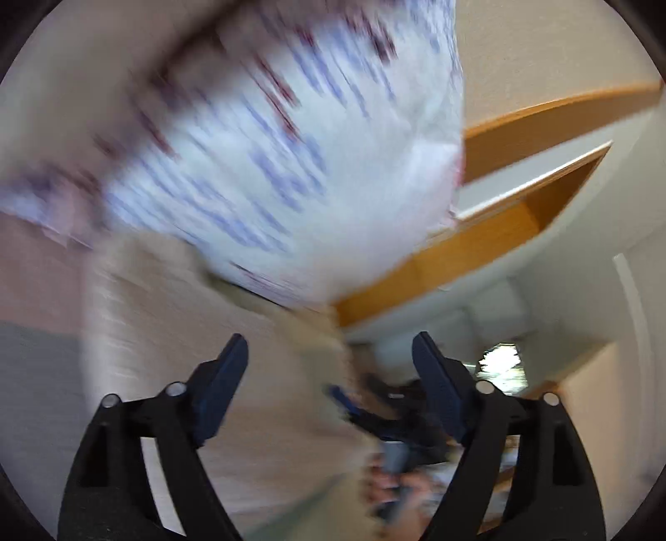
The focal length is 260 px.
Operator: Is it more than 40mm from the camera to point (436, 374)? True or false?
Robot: true
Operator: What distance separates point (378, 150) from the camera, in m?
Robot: roughly 0.188m
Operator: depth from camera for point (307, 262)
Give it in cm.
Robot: roughly 25.9cm
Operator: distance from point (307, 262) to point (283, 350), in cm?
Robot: roughly 13.5cm
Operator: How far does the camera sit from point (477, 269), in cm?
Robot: roughly 147.4cm
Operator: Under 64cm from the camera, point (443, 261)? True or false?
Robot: false
